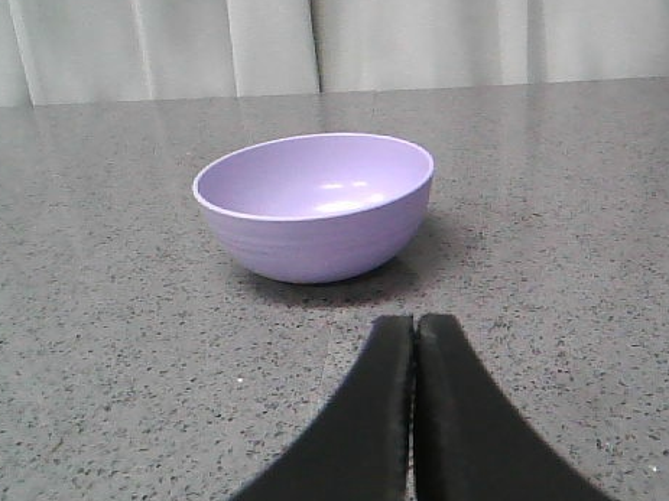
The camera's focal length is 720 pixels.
the bowl sideways distance from gripper: Left: 2 inches.
tool tip to the bowl along axis: 8 inches.
